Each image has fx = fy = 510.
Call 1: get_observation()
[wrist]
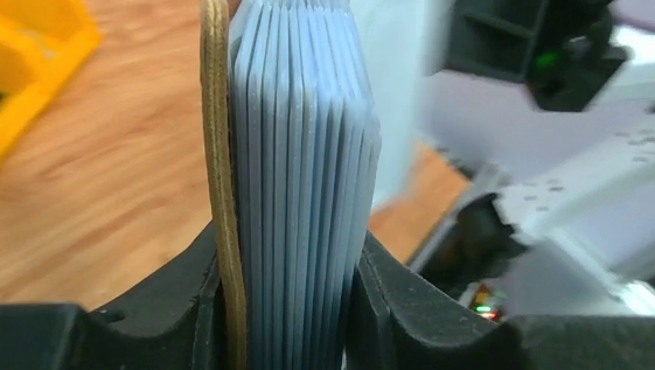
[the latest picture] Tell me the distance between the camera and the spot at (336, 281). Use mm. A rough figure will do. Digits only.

91

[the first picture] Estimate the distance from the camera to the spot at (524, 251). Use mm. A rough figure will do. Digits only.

615

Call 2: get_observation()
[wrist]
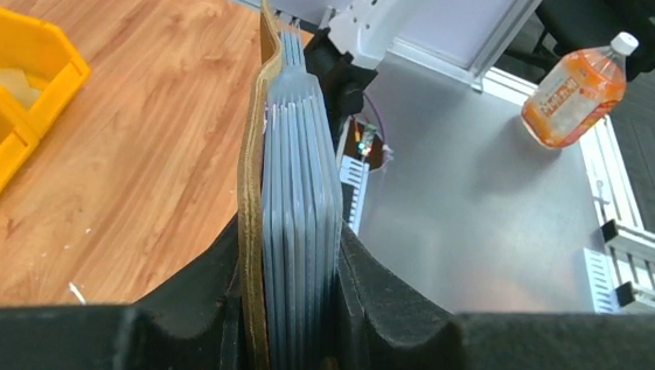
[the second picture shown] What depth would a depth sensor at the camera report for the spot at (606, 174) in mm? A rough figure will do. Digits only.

881

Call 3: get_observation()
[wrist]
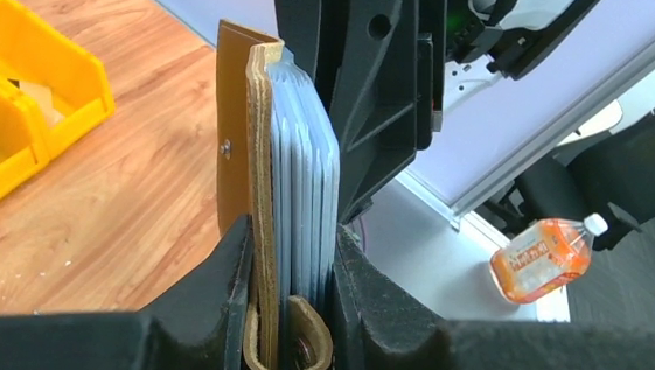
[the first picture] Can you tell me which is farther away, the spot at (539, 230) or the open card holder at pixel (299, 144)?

spot at (539, 230)

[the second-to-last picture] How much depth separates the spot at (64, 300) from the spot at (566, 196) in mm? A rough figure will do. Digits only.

353

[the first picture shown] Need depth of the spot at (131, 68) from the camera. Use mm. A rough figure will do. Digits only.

693

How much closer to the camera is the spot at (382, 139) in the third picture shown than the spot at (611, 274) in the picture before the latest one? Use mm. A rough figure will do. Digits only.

523

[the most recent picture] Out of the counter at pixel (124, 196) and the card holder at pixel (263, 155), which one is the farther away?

counter

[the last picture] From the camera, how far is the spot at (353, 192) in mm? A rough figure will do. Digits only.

185

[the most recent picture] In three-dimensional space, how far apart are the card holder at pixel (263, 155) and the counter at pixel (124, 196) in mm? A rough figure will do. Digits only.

528

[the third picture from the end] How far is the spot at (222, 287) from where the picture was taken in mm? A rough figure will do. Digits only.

87

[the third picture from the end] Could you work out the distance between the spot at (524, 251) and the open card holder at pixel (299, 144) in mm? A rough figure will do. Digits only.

597

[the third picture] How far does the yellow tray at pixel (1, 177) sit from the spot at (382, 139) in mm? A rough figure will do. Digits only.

419

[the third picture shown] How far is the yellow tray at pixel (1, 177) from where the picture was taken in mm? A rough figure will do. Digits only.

464

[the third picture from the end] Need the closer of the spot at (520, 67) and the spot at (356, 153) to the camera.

spot at (356, 153)

